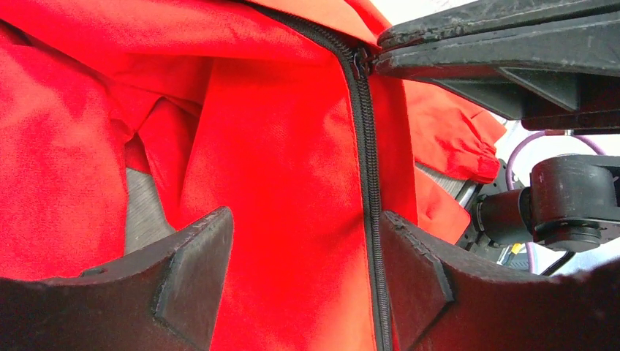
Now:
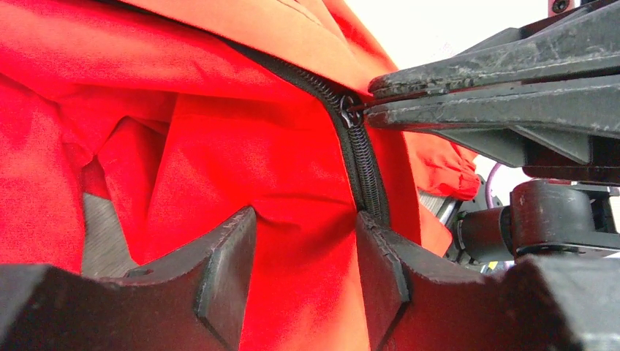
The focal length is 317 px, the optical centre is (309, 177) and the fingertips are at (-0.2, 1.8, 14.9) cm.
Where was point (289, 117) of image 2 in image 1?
[309, 80]
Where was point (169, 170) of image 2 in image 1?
[202, 145]
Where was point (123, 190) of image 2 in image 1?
[161, 166]
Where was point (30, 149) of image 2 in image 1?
[85, 122]
